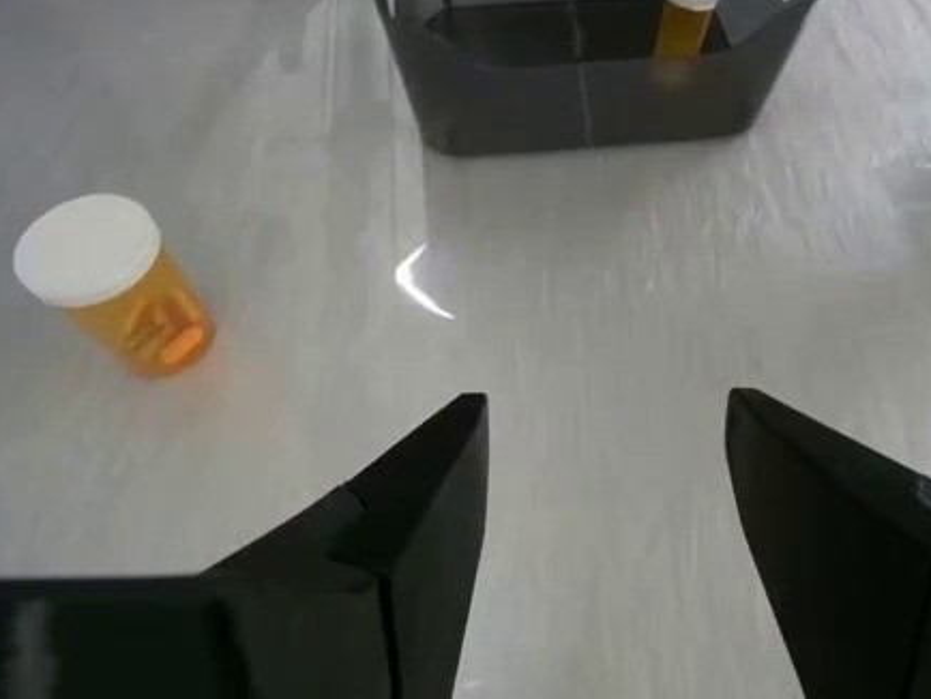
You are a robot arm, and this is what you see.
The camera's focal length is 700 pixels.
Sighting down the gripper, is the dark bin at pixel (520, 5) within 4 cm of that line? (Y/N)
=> N
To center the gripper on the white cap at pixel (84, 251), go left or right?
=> Left
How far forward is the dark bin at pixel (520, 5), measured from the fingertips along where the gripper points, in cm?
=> 34 cm
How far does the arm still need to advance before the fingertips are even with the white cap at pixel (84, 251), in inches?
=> 5 in
